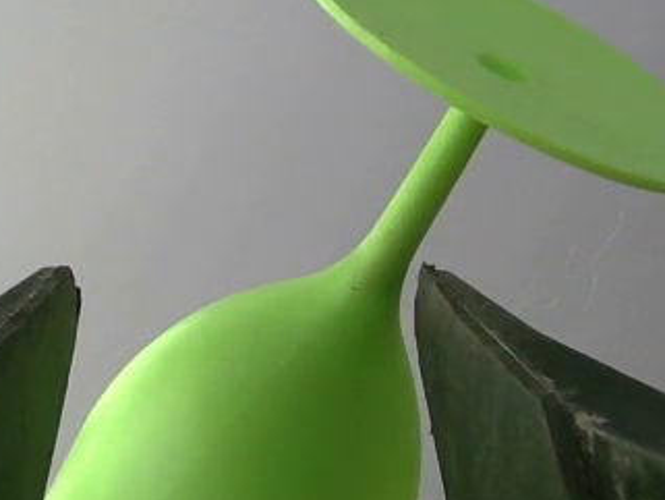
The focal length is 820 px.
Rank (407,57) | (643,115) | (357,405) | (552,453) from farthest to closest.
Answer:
(357,405) → (643,115) → (407,57) → (552,453)

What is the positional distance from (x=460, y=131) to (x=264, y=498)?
75 mm

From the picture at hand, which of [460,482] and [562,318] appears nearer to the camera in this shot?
[460,482]

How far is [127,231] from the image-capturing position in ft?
2.383

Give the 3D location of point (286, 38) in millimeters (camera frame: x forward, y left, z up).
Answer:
(681, 39, 180)

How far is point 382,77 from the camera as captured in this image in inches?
26.78

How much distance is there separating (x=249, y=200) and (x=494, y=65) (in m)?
0.593

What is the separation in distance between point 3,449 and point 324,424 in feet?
0.207

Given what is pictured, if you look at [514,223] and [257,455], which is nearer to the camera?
[257,455]

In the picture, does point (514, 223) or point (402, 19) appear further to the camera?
point (514, 223)

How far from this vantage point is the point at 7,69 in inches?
27.92

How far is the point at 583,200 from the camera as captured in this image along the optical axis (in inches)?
27.24

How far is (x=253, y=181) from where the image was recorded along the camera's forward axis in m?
0.706

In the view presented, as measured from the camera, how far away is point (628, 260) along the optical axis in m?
0.698

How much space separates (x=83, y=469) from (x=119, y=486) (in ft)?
0.043

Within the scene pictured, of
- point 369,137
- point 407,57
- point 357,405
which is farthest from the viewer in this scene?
point 369,137

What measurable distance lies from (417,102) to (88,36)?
29.5cm

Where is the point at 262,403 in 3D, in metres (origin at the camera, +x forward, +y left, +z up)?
(0.150, 0.013, -0.028)

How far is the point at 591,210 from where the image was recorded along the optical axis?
69.3 cm

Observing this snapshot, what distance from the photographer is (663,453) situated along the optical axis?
0.069 m

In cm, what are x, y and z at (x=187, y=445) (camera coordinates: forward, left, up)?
(15.2, 2.7, -3.6)

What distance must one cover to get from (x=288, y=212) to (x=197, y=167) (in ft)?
0.295

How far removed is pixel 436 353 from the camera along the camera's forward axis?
13.6 cm
